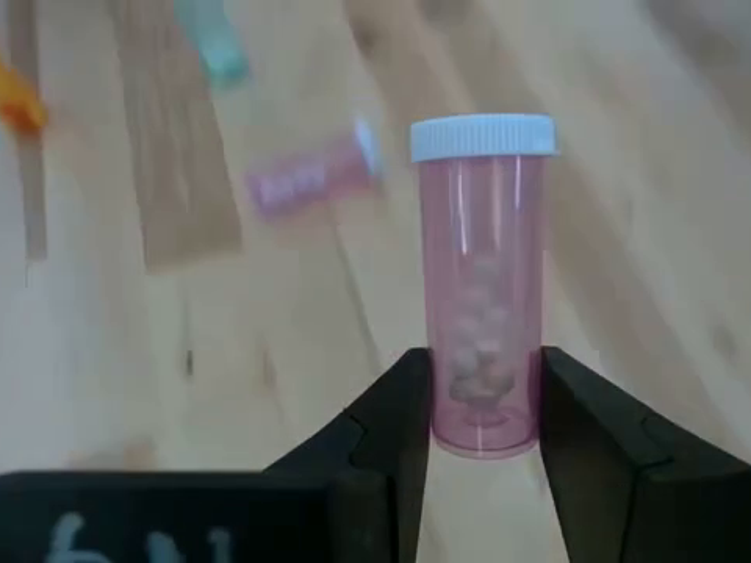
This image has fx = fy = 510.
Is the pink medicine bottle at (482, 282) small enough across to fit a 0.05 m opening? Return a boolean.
True
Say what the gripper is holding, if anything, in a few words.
a pink pill bottle with a light blue cap
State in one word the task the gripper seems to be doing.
grasping
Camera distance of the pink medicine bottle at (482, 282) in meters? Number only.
0.092
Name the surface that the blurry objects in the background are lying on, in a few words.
a light wooden surface
